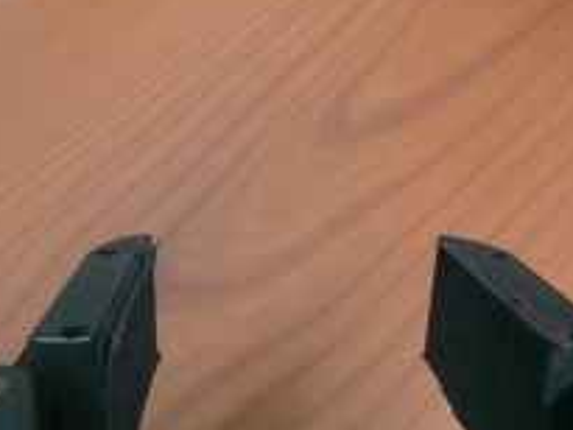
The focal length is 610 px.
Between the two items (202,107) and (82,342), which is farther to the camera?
(202,107)

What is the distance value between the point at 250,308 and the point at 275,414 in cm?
2.8

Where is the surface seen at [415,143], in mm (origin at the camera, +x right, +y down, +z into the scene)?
(38, -21, 187)

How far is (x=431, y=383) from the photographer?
6.15 inches

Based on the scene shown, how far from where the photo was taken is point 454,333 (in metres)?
0.096

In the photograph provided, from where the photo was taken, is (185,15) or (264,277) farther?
(185,15)

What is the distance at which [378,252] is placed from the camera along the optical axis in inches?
6.70

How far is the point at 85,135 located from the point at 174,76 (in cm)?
3.3

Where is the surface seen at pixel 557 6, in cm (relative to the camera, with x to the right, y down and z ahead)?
(9.1, -7.0, 21.7)

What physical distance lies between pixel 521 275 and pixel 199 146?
10.9 cm

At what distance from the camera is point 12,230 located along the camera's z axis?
159mm

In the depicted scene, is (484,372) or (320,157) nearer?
(484,372)

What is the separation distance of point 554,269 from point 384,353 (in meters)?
0.056

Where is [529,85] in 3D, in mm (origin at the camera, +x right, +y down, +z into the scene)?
(76, -41, 201)

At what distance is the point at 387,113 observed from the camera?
190 mm

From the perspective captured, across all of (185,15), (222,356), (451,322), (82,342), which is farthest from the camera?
(185,15)

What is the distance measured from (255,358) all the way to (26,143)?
90 mm

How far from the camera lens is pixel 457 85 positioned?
7.79 inches

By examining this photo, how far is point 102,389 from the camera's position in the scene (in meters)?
0.070

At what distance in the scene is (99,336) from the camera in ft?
0.234

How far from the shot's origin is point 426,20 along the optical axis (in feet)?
0.681

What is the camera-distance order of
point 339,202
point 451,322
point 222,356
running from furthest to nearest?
point 339,202
point 222,356
point 451,322
